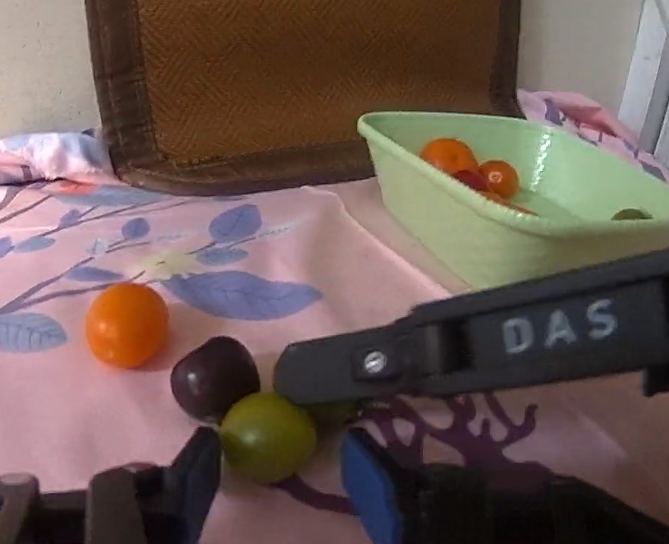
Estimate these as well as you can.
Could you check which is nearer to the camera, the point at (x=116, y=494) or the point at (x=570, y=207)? point at (x=116, y=494)
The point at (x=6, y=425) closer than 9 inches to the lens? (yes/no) yes
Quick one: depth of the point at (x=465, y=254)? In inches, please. 10.6
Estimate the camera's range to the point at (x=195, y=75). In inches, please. 15.6
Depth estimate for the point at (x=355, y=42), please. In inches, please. 17.2
